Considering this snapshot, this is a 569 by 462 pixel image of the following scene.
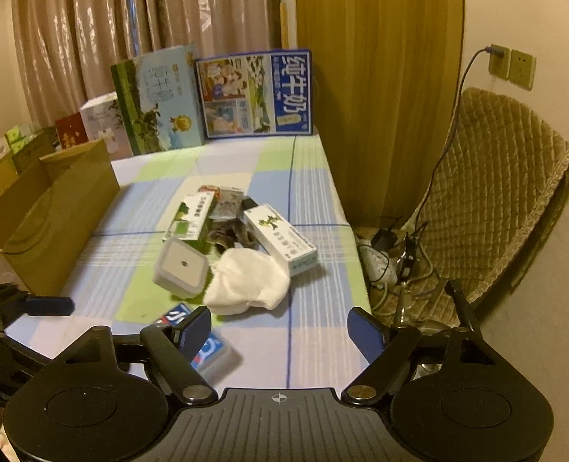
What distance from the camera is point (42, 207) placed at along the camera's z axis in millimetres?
298

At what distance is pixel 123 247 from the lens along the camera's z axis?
1.337 ft

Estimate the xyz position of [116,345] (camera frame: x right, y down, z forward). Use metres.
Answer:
(-0.055, 0.037, 0.074)

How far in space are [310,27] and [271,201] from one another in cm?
50.7

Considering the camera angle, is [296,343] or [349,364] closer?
[349,364]

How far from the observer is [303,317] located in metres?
0.30

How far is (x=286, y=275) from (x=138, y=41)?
5.260 ft

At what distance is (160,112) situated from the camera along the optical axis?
61.0 centimetres

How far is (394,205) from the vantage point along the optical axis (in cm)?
97.3

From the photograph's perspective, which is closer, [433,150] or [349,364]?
[349,364]

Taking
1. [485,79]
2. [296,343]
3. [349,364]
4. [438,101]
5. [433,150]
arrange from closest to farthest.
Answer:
[349,364], [296,343], [485,79], [438,101], [433,150]

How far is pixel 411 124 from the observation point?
776mm

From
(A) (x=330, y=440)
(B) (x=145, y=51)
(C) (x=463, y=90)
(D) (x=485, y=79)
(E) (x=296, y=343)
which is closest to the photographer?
(A) (x=330, y=440)

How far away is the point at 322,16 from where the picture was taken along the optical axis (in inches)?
22.40

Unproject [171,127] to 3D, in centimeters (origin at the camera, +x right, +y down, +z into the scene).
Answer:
(-28.7, -26.9, 64.2)

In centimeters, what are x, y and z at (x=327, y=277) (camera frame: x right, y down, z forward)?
(5.4, 5.7, 34.4)

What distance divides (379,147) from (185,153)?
0.58 meters

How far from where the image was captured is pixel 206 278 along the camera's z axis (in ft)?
1.15

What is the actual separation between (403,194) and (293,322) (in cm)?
81.0

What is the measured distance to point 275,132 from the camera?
69.2 cm

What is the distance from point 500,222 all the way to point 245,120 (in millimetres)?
666

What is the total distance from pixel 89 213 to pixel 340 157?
707 millimetres

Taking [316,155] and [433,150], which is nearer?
[316,155]
